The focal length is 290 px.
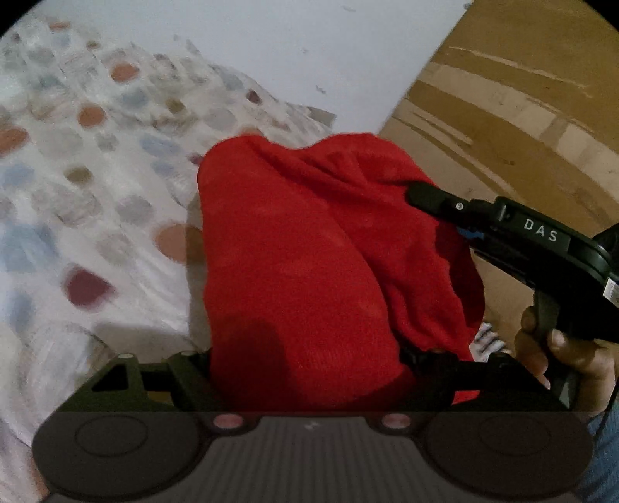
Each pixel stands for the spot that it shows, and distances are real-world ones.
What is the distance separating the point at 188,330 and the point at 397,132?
4.913 feet

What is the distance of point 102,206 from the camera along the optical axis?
0.804ft

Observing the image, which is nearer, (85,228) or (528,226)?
(528,226)

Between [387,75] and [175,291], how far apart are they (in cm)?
157.5

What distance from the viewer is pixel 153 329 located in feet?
0.650

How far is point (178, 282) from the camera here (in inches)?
9.47

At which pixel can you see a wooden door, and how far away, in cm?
[522,97], 74.4 cm

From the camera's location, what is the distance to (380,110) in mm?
1408

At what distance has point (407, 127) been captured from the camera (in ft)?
4.281

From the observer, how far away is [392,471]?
42mm

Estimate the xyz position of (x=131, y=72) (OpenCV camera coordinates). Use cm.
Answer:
(-32.8, -35.4, 34.9)

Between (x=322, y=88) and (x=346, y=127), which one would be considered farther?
(x=346, y=127)

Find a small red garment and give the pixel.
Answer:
(310, 248)

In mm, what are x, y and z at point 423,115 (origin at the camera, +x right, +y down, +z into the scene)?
(554, -765, 1215)

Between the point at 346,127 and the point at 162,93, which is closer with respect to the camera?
the point at 162,93

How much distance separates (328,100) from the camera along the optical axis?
1316 millimetres

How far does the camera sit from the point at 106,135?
30.7 centimetres

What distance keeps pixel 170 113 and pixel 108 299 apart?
38.5 centimetres

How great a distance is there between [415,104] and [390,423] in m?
1.608
